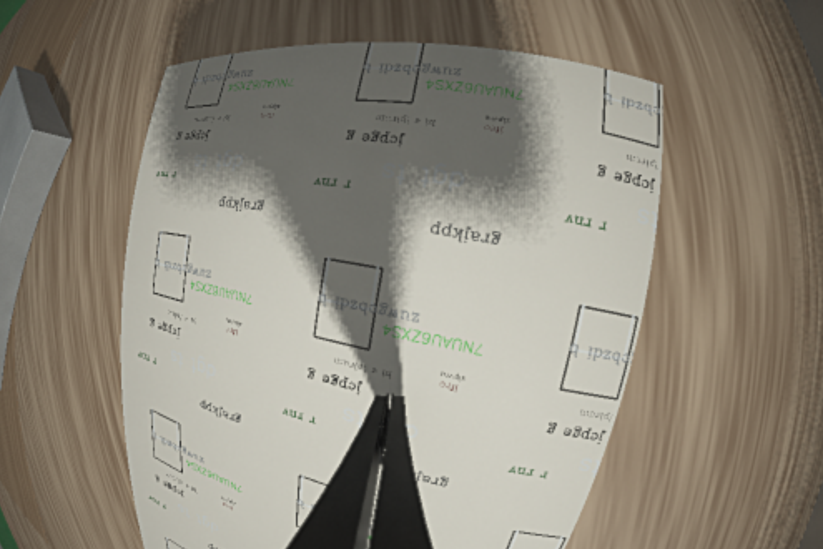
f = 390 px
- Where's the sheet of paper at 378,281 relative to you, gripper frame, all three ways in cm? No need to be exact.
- left: 0 centimeters / up: 4 centimeters / forward: 1 centimeter
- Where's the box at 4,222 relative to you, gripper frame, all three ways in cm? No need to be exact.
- left: 24 centimeters / up: 7 centimeters / forward: 3 centimeters
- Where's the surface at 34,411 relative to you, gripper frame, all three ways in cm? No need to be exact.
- left: 28 centimeters / down: 7 centimeters / forward: 4 centimeters
